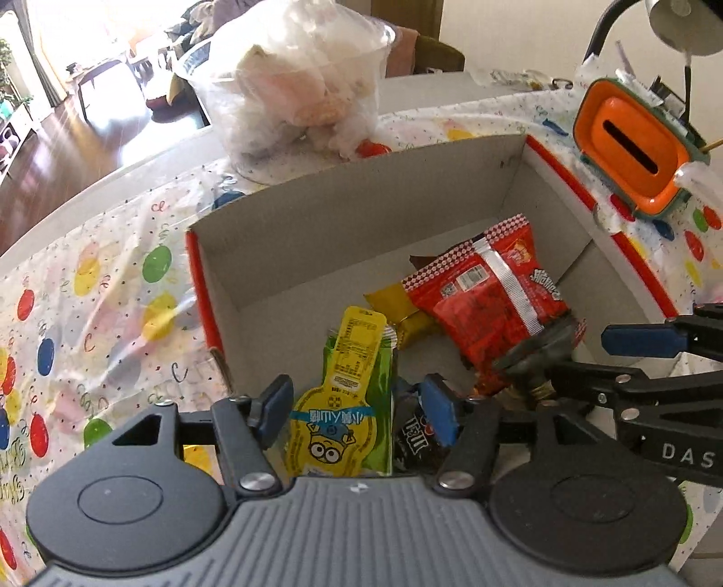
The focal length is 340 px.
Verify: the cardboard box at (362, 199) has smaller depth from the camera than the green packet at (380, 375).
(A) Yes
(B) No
(B) No
